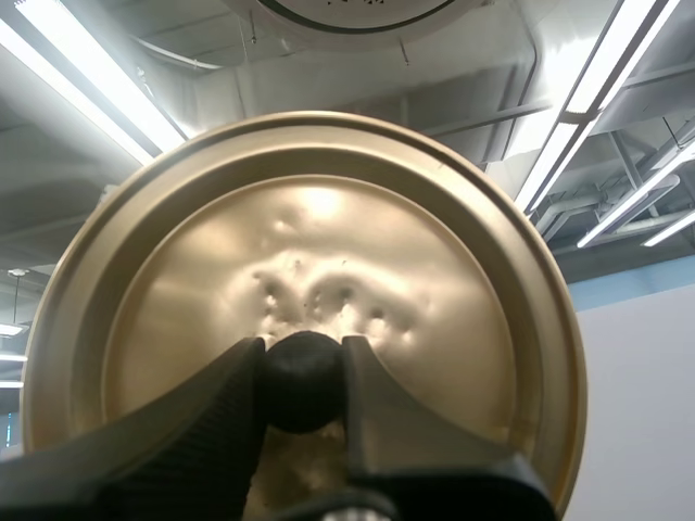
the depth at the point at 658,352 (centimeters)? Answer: Looks like 43.7 cm.
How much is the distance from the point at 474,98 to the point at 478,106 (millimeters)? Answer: It's about 72 mm.
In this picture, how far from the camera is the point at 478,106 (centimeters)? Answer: That's 207.6 cm.
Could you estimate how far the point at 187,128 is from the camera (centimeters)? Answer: 201.6 cm, roughly.
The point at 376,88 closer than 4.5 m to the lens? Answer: Yes.
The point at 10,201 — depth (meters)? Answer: About 2.272 m.
